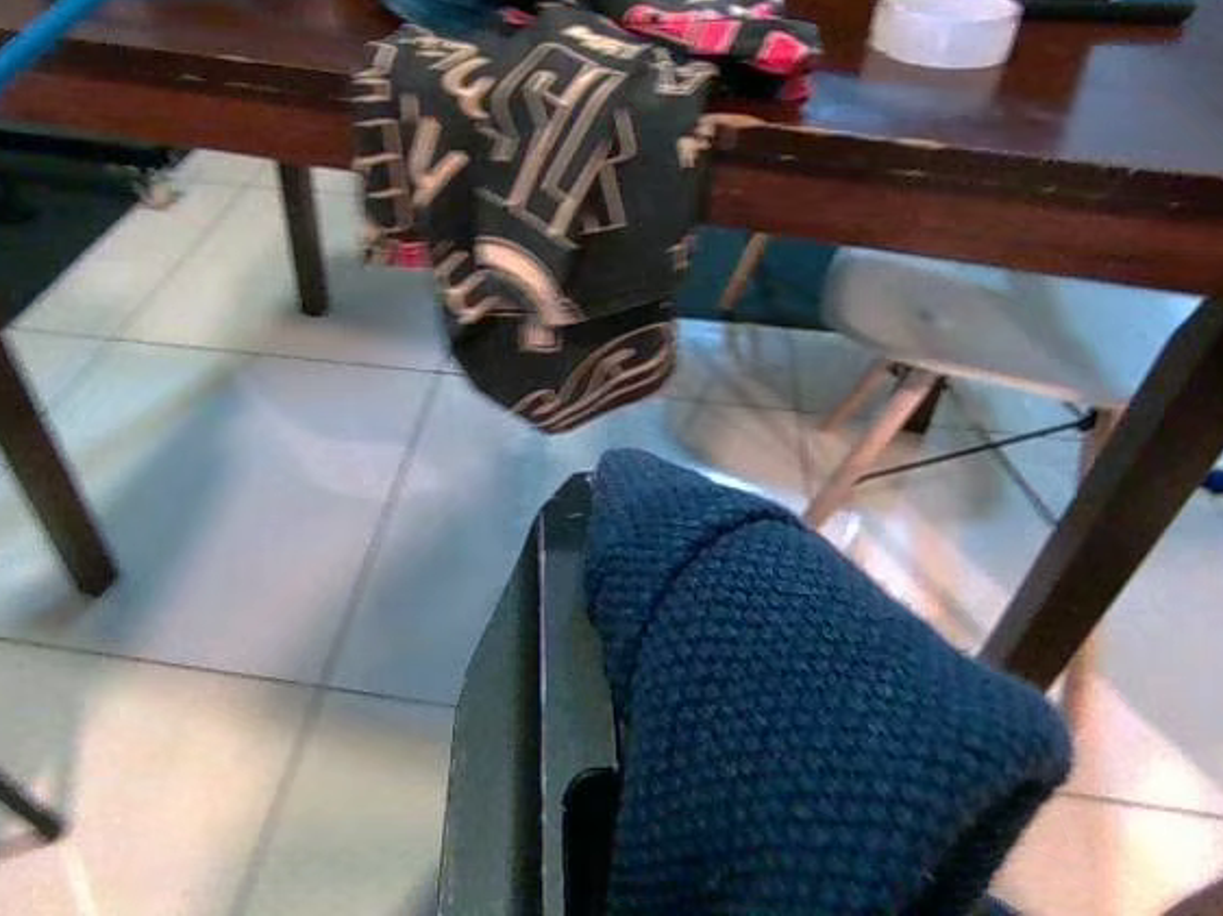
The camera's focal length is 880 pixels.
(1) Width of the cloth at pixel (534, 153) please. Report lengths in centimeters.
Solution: About 19.4 cm
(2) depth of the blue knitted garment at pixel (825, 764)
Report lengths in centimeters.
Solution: About 5.9 cm
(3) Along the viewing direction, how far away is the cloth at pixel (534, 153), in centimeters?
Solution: About 46.3 cm
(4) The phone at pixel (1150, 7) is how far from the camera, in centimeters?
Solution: About 59.3 cm
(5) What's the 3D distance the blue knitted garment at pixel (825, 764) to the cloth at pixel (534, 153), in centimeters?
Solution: About 43.0 cm
